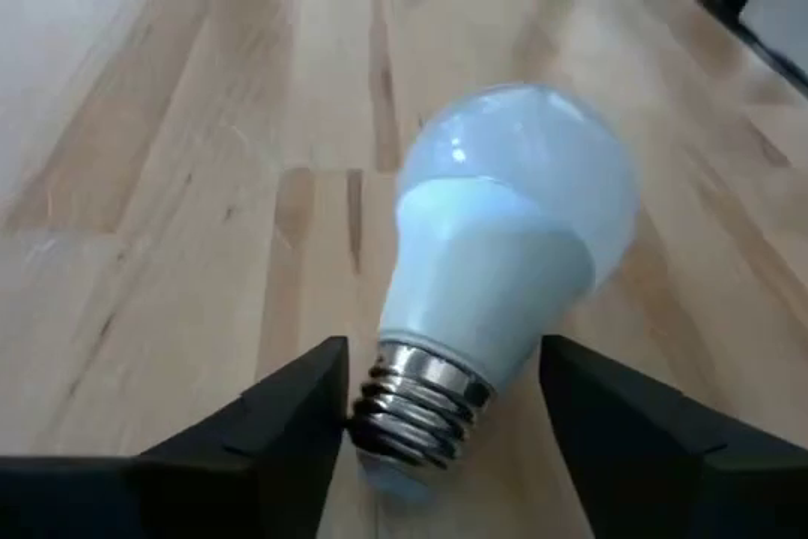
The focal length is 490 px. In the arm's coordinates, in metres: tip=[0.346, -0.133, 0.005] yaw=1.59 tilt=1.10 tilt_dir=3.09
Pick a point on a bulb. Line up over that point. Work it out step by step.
Bulb: at (518, 195)
Going straight down, the gripper lands at: (452, 357)
Gap right in the image ≈ 0.006 m
Gap up in the image ≈ 0.014 m
Image right, in the arm's axes = (cos(yaw), sin(yaw)) = (cos(1.59), sin(1.59)) = (-0.019, 1.000)
Image up, in the arm's axes = (-sin(yaw), cos(yaw)) = (-1.000, -0.019)
Move = gap right × image right + gap up × image up = 0.006 × (-0.019, 1.000) + 0.014 × (-1.000, -0.019) = (-0.014, 0.006) m
New position = tip + move = (0.346, -0.133) + (-0.014, 0.006) = (0.332, -0.127) m
Distance to move = √((-0.014)² + 0.006²) = 0.015 m
Lined up before the move (within 0.02 m)? 0.015 < 0.02, so yes
